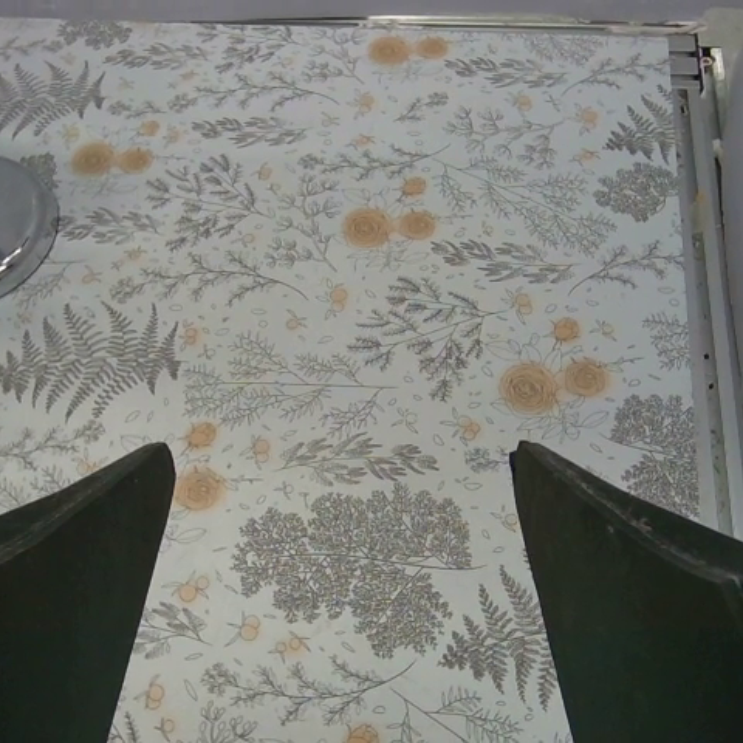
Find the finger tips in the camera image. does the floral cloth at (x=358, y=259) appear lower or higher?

higher

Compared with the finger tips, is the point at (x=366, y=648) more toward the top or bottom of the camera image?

bottom

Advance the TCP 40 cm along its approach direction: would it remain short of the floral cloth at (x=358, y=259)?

no

